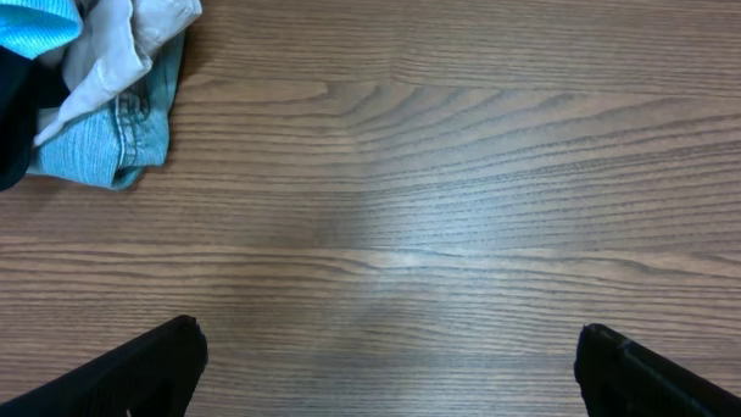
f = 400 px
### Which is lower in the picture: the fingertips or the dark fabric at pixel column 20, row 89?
the fingertips

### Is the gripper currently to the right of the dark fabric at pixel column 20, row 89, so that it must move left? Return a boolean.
true

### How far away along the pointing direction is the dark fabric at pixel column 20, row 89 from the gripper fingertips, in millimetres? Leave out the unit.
146

